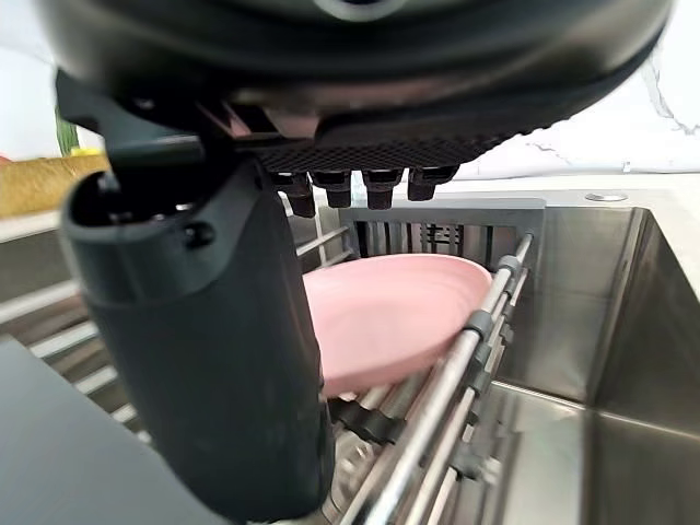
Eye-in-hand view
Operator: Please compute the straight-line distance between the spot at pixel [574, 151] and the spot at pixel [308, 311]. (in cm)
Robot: About 41.8 cm apart.
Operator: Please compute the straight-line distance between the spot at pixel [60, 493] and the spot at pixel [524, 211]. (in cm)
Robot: About 34.3 cm apart.
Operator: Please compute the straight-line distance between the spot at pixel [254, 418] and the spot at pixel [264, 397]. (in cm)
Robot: About 0.4 cm apart.
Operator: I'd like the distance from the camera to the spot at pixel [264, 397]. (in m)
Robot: 0.062 m, roughly.
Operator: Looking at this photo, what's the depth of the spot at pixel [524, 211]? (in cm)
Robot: Depth: 29.5 cm.
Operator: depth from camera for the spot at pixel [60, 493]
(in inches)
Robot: Around 4.7 in.
